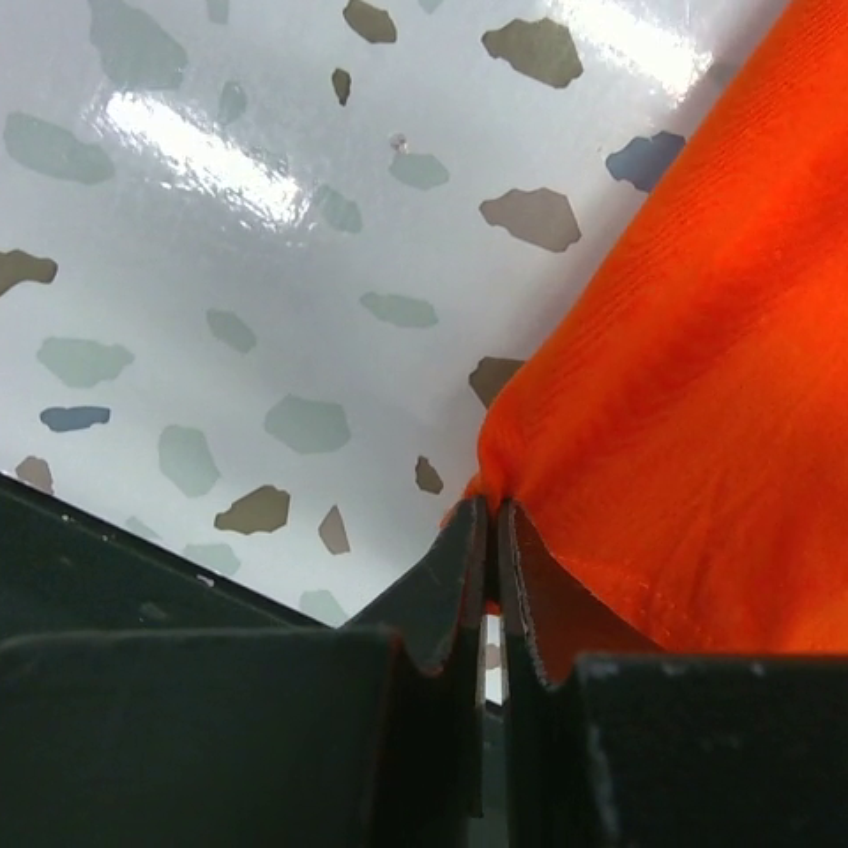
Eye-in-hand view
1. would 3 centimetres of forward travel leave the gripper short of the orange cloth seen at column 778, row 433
no
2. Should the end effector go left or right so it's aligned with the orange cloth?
right
